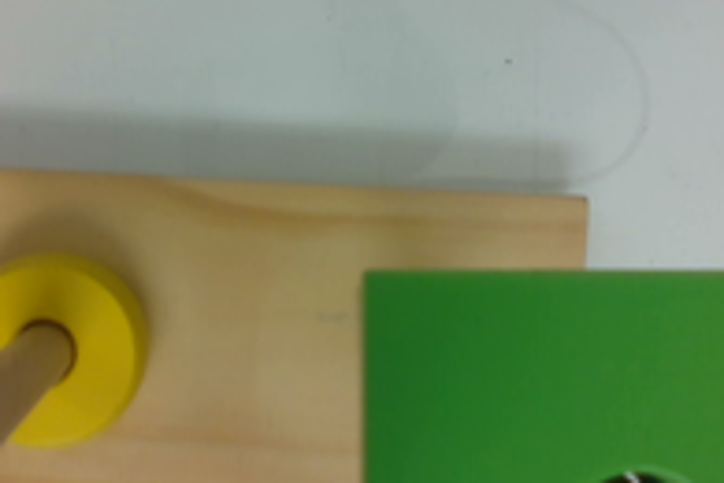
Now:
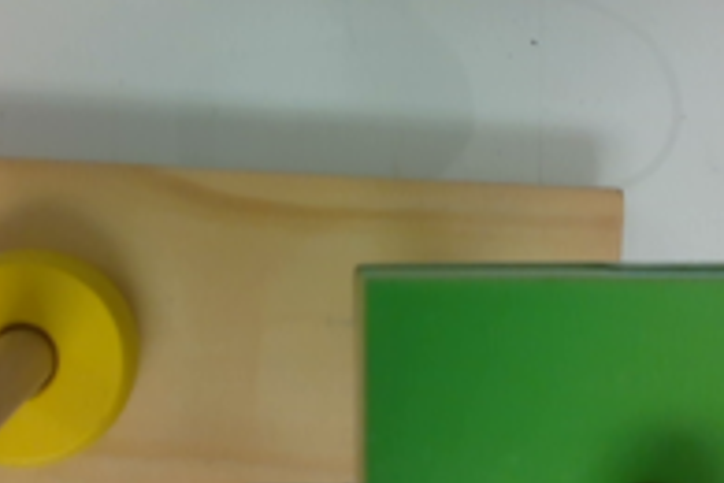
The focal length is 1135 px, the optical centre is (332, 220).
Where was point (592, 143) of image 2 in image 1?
[561, 153]
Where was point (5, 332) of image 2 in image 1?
[29, 327]
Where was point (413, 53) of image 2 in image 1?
[398, 72]
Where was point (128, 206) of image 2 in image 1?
[138, 212]
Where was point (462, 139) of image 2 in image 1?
[442, 150]
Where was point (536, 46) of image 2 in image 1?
[510, 64]
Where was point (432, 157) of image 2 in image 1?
[415, 167]
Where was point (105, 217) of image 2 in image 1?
[118, 223]
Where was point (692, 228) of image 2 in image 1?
[653, 231]
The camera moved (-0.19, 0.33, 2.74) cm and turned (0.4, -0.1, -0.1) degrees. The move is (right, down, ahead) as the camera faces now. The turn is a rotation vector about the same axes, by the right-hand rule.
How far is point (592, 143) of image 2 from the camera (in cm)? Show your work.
In image 1: (561, 153)
Lens distortion: small
Without the rotation = (561, 153) rotated by (-0.4, 0.1, 0.1) degrees = (563, 161)
Disparity in x = 563 - 592 = -29 px
Pixels from centre = 563 - 332 = 231 px
Depth = (focal length * move right - pixels from centre * move ahead) / disparity = (1135 * (-0.19) - 231 * 2.74) / (-29) = (-215.65 - 632.94) / (-29) = -848.59 / (-29) = 29.3 cm
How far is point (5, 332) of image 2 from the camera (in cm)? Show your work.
In image 1: (29, 327)
Lens distortion: small
Without the rotation = (29, 327) rotated by (-0.4, 0.1, 0.1) degrees = (31, 334)
Disparity in x = 31 - 5 = 26 px
Pixels from centre = 31 - 332 = -301 px
Depth = (focal length * move right - pixels from centre * move ahead) / disparity = (1135 * (-0.19) - (-301) * 2.74) / 26 = (-215.65 - (-824.74)) / 26 = 609.09 / 26 = 23.4 cm
